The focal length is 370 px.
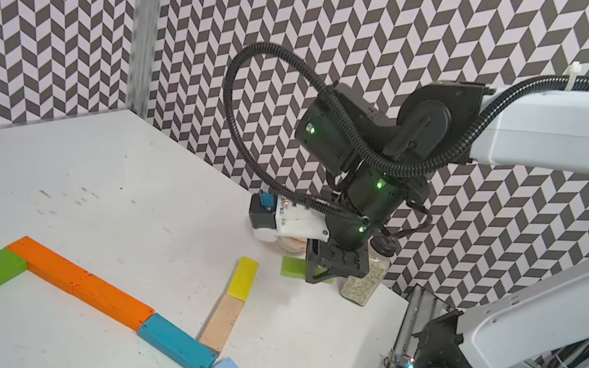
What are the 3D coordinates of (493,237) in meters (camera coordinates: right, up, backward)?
(0.349, -0.090, -0.645)

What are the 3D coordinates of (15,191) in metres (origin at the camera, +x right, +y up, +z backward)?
(-0.385, -0.014, -0.514)

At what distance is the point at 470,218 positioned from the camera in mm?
657

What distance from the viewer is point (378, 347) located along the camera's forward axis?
536 millimetres

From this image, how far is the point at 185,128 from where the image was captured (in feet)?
2.85

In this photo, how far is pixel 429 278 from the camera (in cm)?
71.0

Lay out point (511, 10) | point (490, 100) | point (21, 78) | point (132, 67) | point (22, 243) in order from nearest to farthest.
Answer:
point (490, 100), point (22, 243), point (511, 10), point (21, 78), point (132, 67)

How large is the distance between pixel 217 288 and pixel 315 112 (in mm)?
274

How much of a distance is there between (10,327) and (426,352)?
1.428 feet

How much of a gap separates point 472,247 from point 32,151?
0.76 meters

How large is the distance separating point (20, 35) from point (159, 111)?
0.30 metres

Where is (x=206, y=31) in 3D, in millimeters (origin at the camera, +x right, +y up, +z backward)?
(-171, 272, -794)

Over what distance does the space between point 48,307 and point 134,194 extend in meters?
0.25

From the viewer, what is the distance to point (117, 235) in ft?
1.70

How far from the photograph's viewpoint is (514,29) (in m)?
0.58

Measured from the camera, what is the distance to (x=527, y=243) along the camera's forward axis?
0.62 metres

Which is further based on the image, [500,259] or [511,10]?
[500,259]

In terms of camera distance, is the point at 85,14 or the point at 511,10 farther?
the point at 85,14

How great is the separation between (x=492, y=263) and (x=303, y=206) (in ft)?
1.41

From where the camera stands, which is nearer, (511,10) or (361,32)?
(511,10)

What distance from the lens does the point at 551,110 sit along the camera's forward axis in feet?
0.97

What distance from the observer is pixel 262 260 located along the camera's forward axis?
0.60 metres

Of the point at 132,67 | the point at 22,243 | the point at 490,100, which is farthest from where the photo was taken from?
the point at 132,67
